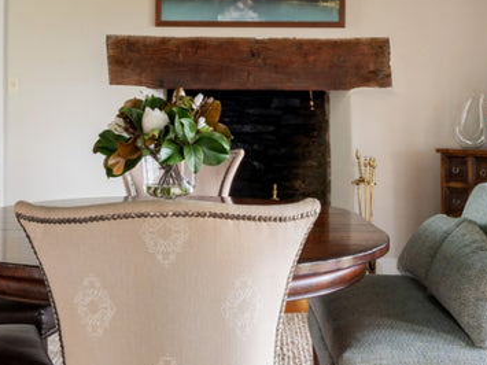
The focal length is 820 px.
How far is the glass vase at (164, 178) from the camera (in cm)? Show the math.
Edge pixels: (143, 177), (196, 177)
Physical span ≈ 15.0 cm
Span in pixels = 196 - 143 = 53 px
Depth = focal length × physical span / span in pixels = 820 × 15.0 / 53 = 232.1 cm
